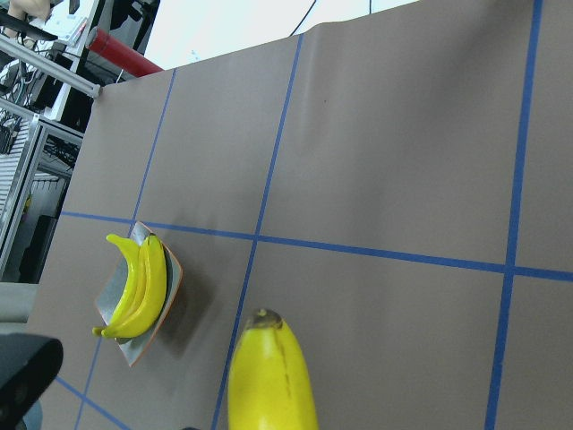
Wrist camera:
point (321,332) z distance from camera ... 59.8 centimeters
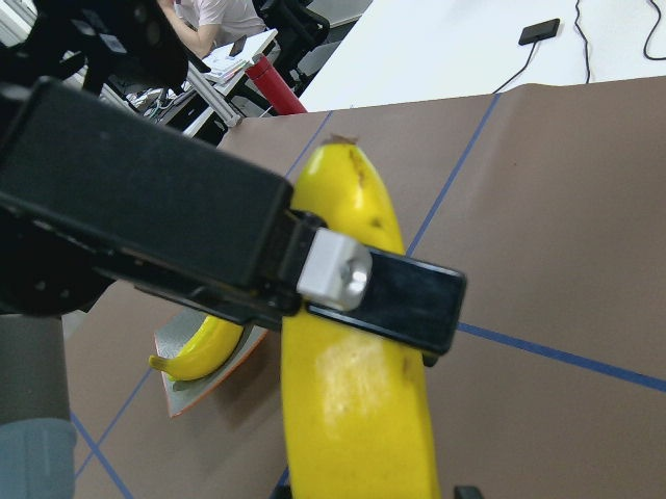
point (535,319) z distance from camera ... 50.7 centimeters
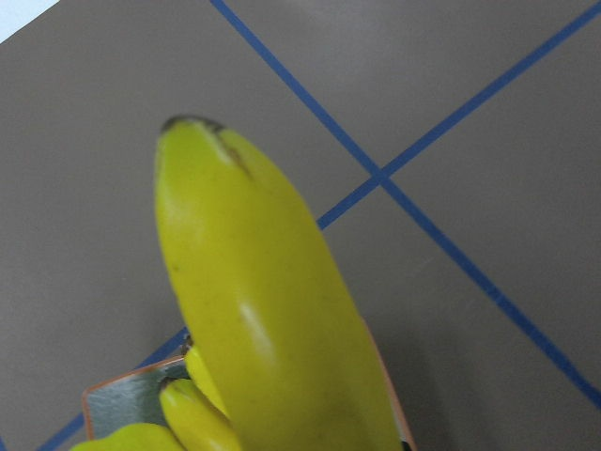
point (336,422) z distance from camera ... 10.8 centimeters
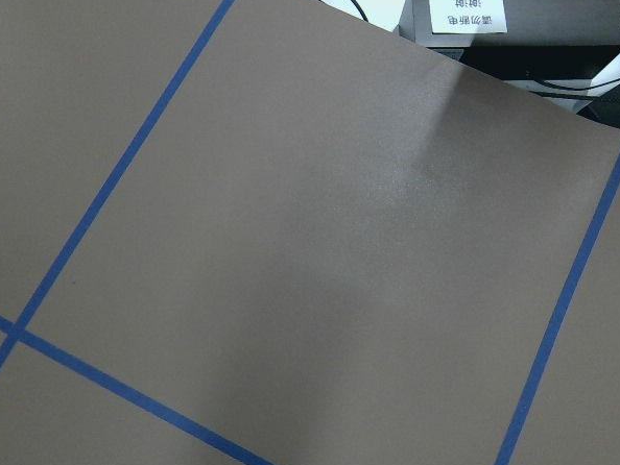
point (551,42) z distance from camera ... 50.9 centimeters
